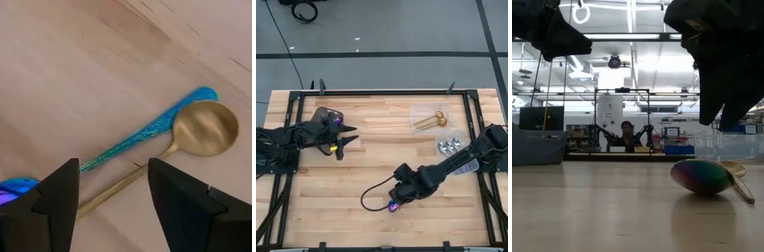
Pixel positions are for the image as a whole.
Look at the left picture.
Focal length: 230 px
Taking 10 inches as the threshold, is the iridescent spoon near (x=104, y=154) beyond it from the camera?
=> No.
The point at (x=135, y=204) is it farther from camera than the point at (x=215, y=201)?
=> Yes.
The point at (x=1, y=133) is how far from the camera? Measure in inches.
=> Approximately 6.5 inches.
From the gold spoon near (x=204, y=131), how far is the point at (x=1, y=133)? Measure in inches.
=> Approximately 6.0 inches.
